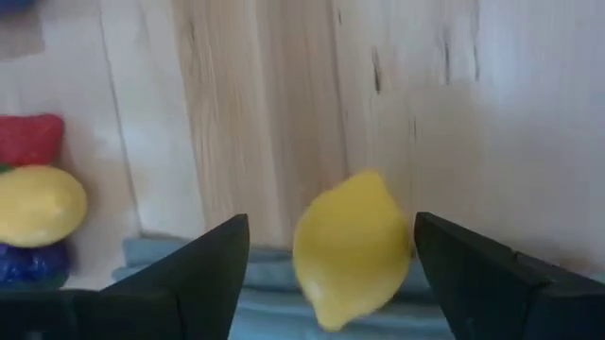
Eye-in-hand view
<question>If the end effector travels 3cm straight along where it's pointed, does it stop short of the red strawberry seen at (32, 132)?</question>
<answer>Yes.</answer>
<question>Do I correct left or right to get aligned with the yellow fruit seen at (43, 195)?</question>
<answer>Left.</answer>
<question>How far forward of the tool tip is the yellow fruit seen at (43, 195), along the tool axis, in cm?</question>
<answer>Roughly 4cm.</answer>
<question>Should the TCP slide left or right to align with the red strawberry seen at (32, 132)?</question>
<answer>Left.</answer>
